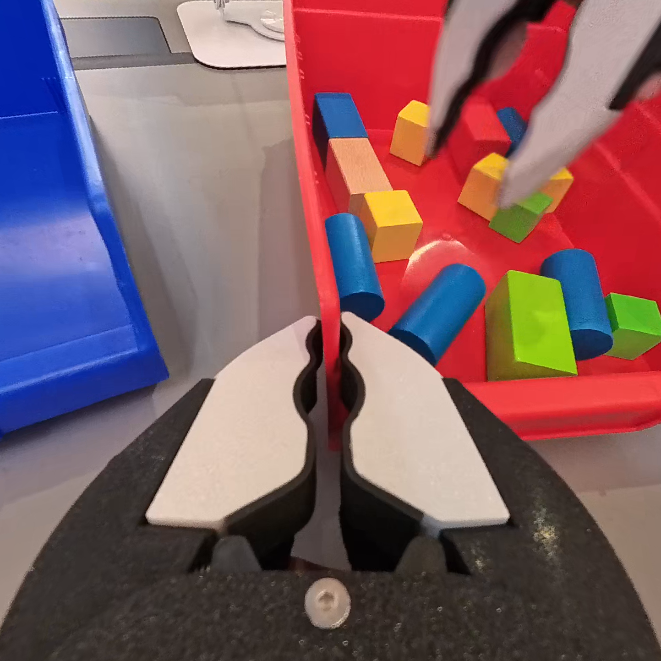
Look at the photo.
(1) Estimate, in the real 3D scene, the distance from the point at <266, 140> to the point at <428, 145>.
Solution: About 16.2 cm.
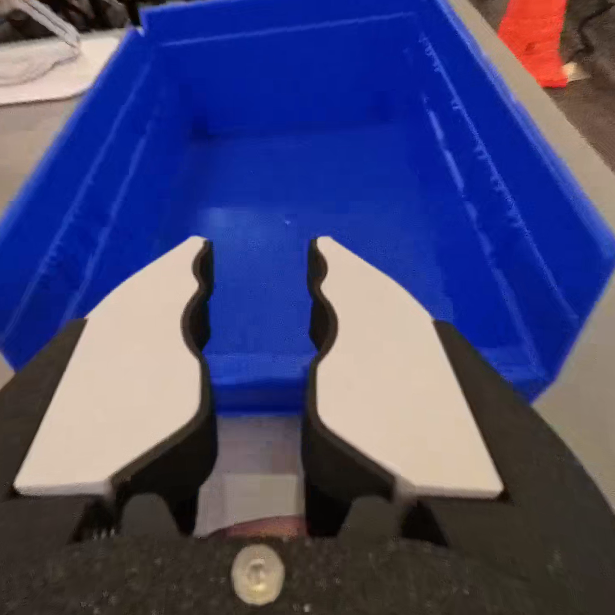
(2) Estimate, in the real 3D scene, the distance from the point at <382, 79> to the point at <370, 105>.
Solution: About 2.3 cm.
